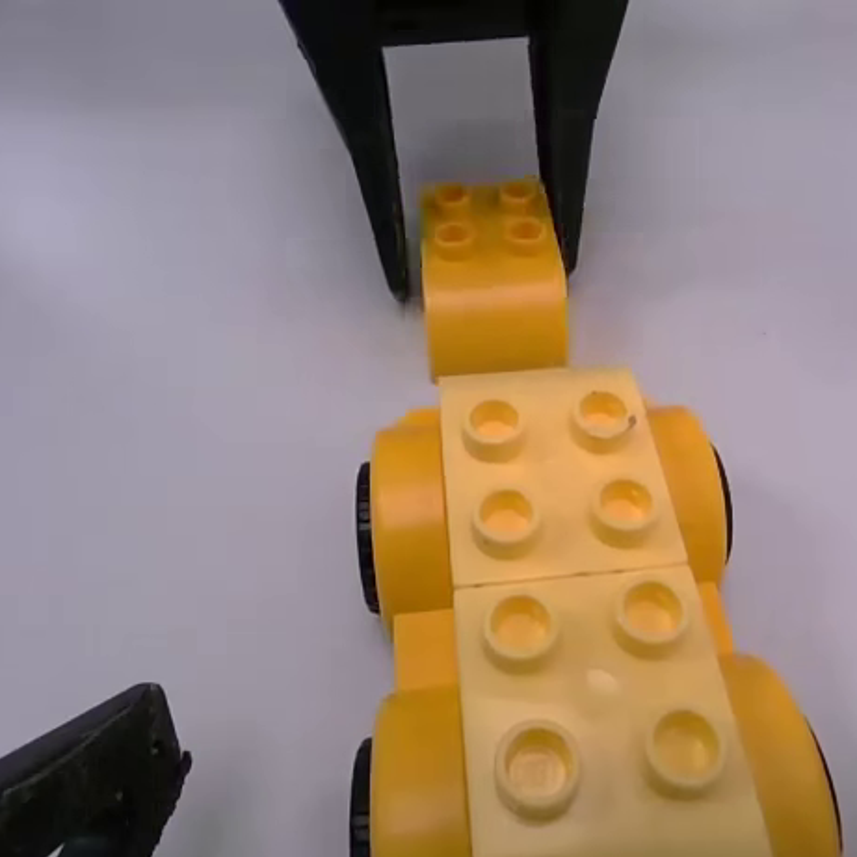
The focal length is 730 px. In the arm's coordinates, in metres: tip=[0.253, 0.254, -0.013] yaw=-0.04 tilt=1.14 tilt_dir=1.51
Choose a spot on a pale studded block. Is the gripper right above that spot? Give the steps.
Pale studded block: at (554, 478)
Spot straight below the gripper: (531, 722)
Offset right in the image ≈ 0.003 m
Offset up in the image ≈ 0.030 m
Image right, in the arm's axes = (cos(yaw), sin(yaw)) = (cos(-0.04), sin(-0.04)) = (0.999, -0.040)
Image up, in the arm's axes = (-sin(yaw), cos(yaw)) = (0.040, 0.999)
Move = offset right × image right + offset up × image up = 0.003 × (0.999, -0.040) + 0.030 × (0.040, 0.999) = (0.004, 0.030) m
Goal = tip + move = (0.253, 0.254) + (0.004, 0.030) = (0.257, 0.284) m
Distance to move = √(0.004² + 0.030²) = 0.030 m
Lined up (within 0.02 m)? 0.030 ≥ 0.02, so no
